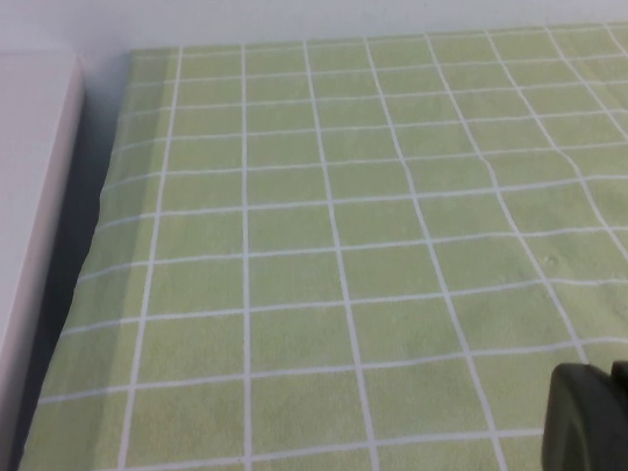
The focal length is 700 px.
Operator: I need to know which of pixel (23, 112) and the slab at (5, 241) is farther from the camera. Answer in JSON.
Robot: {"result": "pixel (23, 112)"}
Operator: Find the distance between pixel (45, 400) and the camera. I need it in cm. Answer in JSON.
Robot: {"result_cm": 31.5}
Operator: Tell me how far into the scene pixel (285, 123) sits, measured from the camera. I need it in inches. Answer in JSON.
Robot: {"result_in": 19.4}
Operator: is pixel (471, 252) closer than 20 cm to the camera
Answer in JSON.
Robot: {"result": false}
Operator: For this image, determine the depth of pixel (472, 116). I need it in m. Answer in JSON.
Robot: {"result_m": 0.492}
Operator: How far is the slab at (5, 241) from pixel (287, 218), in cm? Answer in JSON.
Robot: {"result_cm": 15.9}
